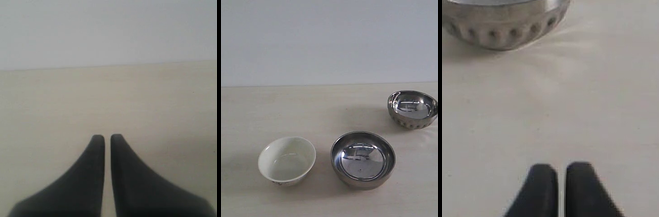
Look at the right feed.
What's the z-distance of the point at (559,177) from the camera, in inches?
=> Close to 4.2 in.
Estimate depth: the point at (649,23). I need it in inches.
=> Roughly 19.1 in from the viewpoint.
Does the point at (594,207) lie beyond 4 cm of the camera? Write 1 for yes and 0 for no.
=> 1
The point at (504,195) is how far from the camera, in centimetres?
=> I'd estimate 33.4 cm.
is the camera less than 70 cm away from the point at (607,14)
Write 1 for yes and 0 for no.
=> 1
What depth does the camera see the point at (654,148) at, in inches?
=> Depth: 14.2 in.
